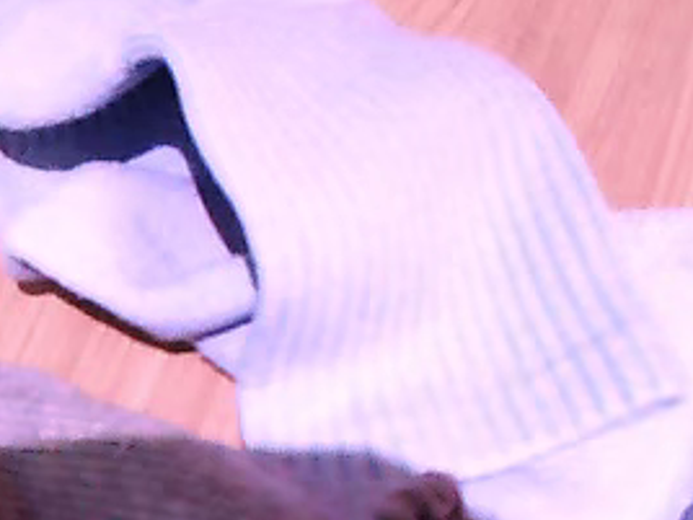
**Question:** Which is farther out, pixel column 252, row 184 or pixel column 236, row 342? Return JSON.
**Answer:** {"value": "pixel column 236, row 342"}

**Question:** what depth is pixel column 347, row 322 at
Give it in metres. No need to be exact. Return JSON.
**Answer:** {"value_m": 0.18}

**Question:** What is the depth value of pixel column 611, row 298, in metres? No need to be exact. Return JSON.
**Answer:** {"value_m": 0.19}

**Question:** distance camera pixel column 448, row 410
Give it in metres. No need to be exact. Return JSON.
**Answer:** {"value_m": 0.19}

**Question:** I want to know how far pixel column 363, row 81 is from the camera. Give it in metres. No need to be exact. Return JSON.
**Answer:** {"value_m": 0.20}

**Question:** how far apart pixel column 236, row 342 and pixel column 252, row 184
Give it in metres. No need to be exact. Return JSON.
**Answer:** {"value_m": 0.04}

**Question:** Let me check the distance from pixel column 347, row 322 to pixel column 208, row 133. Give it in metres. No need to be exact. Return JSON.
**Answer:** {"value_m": 0.04}

